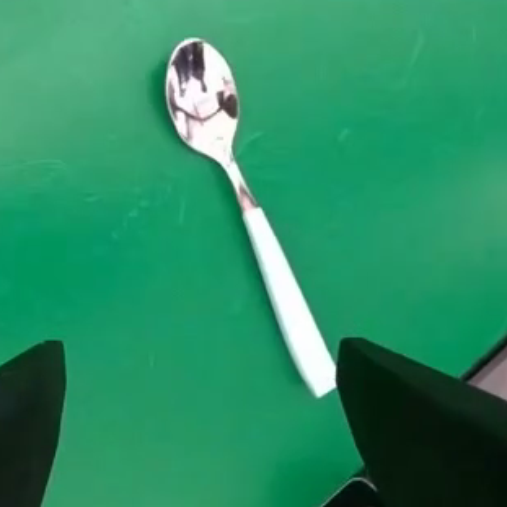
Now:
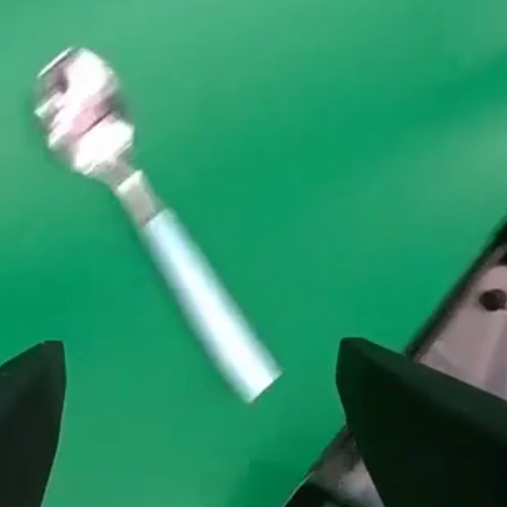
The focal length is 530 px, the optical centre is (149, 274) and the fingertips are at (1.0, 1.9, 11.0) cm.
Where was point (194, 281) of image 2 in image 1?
[274, 276]
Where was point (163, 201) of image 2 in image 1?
[256, 199]
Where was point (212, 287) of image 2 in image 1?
[288, 285]
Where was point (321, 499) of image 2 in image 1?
[369, 499]
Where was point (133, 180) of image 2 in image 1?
[235, 173]
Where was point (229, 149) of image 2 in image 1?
[333, 150]
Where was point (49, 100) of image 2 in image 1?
[172, 85]
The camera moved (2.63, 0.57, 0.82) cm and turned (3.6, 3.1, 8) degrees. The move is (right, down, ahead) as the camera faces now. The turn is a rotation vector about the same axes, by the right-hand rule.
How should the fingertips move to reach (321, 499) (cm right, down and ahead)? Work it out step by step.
Same point in image 1: (369, 499)
Lens distortion: small
Corrected for the turn = (369, 499) rotated by (-3.6, -3.1, -8) degrees = (373, 502)
Disparity in x = 373 − 321 = 52 px
Pixels from centre = 373 − 149 = 224 px
Depth = (focal length × move right − pixels from centre × move ahead) / disparity = (530 × 2.63 − 224 × 0.82) / 52 = (1393.9 − 183.68) / 52 = 1210.22 / 52 = 23.3 cm
Right of the camera = (x − centre x) × depth / focal length = (321 − 149) × 23.3 / 530 = 7.6 cm
Down from the camera = (y − centre y) × depth / focal length = (499 − 274) × 23.3 / 530 = 9.9 cm
Offset = (right, down, depth) − fingertips = (7.6, 9.9, 23.3) − (1.0, 1.9, 11.0) = (6.6, 8.0, 12.3) cm
Between the fingers? no
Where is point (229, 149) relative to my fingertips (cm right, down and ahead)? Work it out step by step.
Same point in image 1: (333, 150)
Lens distortion: small
Corrected for the turn = (333, 150) rotated by (-3.6, -3.1, -8) degrees = (283, 165)
Disparity in x = 283 − 229 = 54 px
Pixels from centre = 283 − 149 = 134 px
Depth = (focal length × move right − pixels from centre × move ahead) / disparity = (530 × 2.63 − 134 × 0.82) / 54 = (1393.9 − 109.88) / 54 = 1284.02 / 54 = 23.8 cm
Right of the camera = (x − centre x) × depth / focal length = (229 − 149) × 23.8 / 530 = 3.6 cm
Down from the camera = (y − centre y) × depth / focal length = (149 − 274) × 23.8 / 530 = -5.6 cm
Offset = (right, down, depth) − fingertips = (3.6, -5.6, 23.8) − (1.0, 1.9, 11.0) = (2.6, -7.5, 12.8) cm
Between the fingers? no
